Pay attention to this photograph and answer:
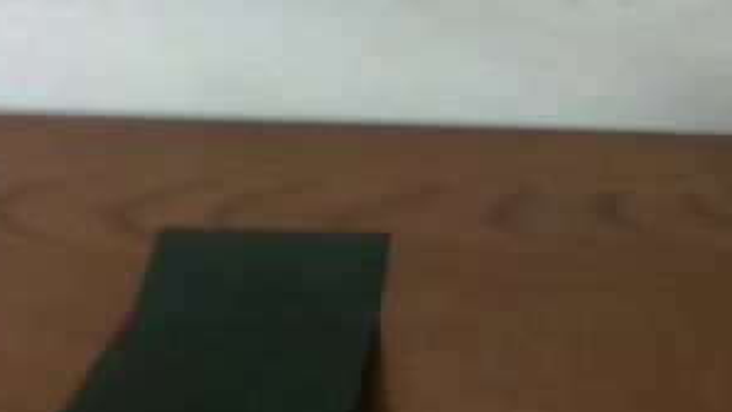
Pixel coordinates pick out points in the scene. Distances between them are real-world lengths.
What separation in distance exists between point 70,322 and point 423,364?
291 millimetres

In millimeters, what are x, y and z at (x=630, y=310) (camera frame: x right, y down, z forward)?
(208, 83, 606)

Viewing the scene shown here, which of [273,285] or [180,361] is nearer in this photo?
[180,361]

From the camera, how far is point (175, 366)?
0.62 meters

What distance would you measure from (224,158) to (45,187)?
0.16 m

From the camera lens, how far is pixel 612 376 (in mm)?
580

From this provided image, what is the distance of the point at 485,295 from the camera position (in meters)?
0.64

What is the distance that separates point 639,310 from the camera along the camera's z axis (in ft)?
1.98

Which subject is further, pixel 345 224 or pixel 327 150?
pixel 327 150

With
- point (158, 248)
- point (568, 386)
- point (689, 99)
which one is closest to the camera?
point (568, 386)

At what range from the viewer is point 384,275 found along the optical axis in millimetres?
663

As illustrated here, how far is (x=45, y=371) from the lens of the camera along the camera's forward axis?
0.67m

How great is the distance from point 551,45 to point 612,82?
67 mm

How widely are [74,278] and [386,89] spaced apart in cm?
30.8

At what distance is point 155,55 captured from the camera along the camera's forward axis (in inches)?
29.78

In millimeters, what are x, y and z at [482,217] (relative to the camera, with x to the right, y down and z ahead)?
(101, 9, 676)

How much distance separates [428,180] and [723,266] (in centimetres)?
26.2

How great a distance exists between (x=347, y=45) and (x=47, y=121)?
31.3 centimetres

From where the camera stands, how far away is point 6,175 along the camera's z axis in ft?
2.60

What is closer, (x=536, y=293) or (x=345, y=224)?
(x=536, y=293)

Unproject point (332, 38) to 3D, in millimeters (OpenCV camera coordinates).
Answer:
(-26, -144, 697)

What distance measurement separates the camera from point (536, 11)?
0.63 m

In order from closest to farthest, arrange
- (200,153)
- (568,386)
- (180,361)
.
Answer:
1. (568,386)
2. (180,361)
3. (200,153)
